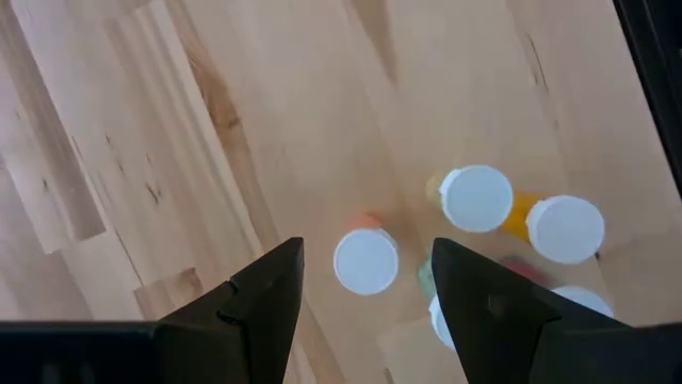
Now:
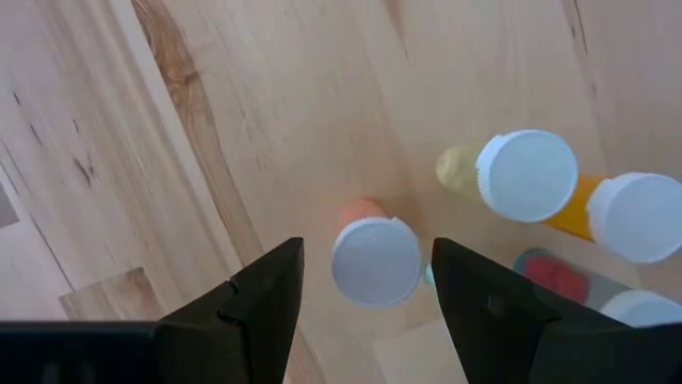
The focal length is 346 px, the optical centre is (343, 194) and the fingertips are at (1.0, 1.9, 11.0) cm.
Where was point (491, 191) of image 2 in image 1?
[449, 210]
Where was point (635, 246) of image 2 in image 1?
[562, 252]
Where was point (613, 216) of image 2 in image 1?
[542, 229]
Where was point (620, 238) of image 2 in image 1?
[548, 245]
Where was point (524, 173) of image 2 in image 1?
[472, 197]
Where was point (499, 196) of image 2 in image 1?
[455, 214]
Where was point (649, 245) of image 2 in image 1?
[572, 251]
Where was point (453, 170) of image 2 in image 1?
[432, 192]
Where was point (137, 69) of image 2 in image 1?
[194, 117]
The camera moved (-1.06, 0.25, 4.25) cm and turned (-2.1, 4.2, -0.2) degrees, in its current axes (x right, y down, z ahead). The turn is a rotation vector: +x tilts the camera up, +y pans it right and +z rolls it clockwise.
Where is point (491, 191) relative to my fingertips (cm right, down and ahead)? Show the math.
Match in image 1: (449, 210)
Lens distortion: small
With the camera's turn undone = (449, 210) rotated by (2.1, -4.2, 0.2) degrees = (422, 197)
Shift in x = 422 - 491 = -69 px
Pixels from centre = 422 - 343 = 79 px
Depth = (focal length * move right - pixels from centre * move ahead) / shift = (346 * (-1.06) - 79 * 4.25) / (-69) = (-366.76 - 335.75) / (-69) = -702.51 / (-69) = 10.2 cm
Right of the camera = (x - centre x) * depth / focal length = (491 - 343) * 10.2 / 346 = 4.4 cm
Down from the camera = (y - centre y) * depth / focal length = (191 - 194) * 10.2 / 346 = -0.1 cm
Offset = (right, down, depth) - fingertips = (4.4, -0.1, 10.2) - (1.0, 1.9, 11.0) = (3.4, -2.0, -0.8) cm
If I closed now, would that point be between the fingertips? no
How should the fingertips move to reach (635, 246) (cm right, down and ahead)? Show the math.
Match in image 1: (562, 252)
Lens distortion: small
With the camera's turn undone = (562, 252) rotated by (2.1, -4.2, 0.2) degrees = (527, 238)
Shift in x = 527 - 635 = -108 px
Pixels from centre = 527 - 343 = 184 px
Depth = (focal length * move right - pixels from centre * move ahead) / shift = (346 * (-1.06) - 184 * 4.25) / (-108) = (-366.76 - 782) / (-108) = -1148.76 / (-108) = 10.6 cm
Right of the camera: about 9.1 cm
Down from the camera: about 1.6 cm
Offset = (right, down, depth) - fingertips = (9.1, 1.6, 10.6) - (1.0, 1.9, 11.0) = (8.1, -0.3, -0.4) cm
If I closed now, would that point be between the fingertips? no
